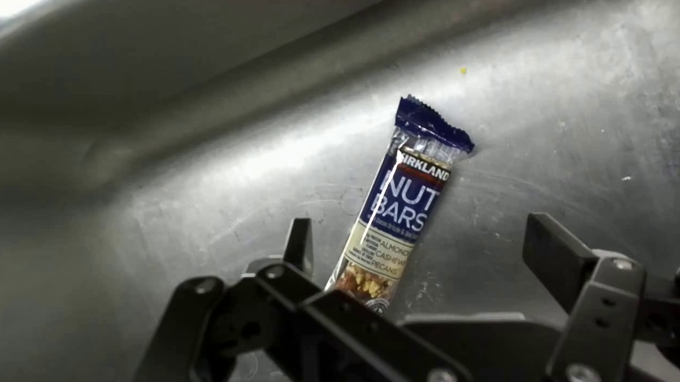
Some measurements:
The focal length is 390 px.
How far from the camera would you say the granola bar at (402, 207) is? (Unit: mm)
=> 215 mm
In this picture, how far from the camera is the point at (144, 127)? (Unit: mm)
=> 239 mm
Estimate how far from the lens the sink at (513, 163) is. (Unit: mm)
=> 219 mm
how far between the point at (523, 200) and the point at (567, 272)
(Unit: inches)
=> 3.9 in
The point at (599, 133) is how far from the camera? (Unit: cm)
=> 20.9 cm
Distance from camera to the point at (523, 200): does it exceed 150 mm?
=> Yes
